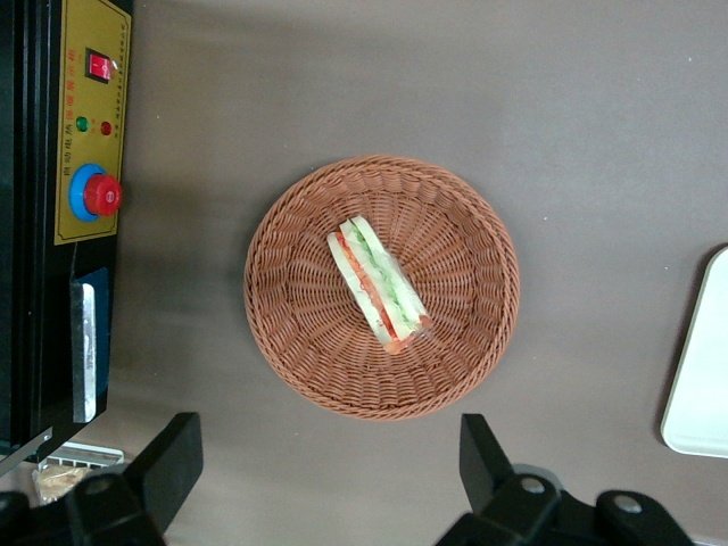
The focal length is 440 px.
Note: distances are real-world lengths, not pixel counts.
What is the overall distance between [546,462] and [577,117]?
423 millimetres

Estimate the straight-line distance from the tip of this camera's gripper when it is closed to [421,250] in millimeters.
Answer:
345

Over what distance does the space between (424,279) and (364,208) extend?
0.340 ft

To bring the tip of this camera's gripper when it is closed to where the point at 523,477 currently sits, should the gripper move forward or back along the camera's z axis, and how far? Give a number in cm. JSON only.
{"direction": "back", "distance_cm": 5.6}

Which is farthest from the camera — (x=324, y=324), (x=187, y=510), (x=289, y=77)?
(x=187, y=510)

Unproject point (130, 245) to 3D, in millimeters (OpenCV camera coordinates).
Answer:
(-287, -41, 532)

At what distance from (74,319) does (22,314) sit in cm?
4.7

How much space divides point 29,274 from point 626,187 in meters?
0.598

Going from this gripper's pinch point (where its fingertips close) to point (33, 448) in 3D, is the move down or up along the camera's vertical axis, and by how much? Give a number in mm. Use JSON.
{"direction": "down", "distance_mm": 112}

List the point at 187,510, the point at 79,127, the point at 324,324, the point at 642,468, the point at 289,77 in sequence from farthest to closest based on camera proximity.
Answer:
the point at 187,510 → the point at 642,468 → the point at 324,324 → the point at 289,77 → the point at 79,127

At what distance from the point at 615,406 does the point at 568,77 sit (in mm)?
392

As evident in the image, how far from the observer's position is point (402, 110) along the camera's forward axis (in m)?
0.475

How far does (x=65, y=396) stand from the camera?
45.5cm

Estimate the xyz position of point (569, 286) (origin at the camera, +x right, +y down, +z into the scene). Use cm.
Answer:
(23.5, 0.8, 51.1)

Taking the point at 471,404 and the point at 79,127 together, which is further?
the point at 471,404

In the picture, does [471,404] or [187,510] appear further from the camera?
[187,510]

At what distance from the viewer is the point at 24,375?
40.4cm

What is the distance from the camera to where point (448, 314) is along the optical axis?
0.514 meters

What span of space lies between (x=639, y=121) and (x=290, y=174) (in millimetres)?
380

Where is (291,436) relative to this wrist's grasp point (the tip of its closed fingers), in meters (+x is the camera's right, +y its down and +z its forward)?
(-0.088, 0.156, 0.421)

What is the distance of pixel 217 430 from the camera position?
0.589 m

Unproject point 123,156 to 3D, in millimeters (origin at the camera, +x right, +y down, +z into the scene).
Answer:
(-280, -141, 504)

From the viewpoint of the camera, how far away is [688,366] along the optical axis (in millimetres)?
524

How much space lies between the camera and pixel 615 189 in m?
0.481

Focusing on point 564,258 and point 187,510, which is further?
point 187,510

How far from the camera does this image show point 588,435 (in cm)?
55.7

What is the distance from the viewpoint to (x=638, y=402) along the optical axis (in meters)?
0.542
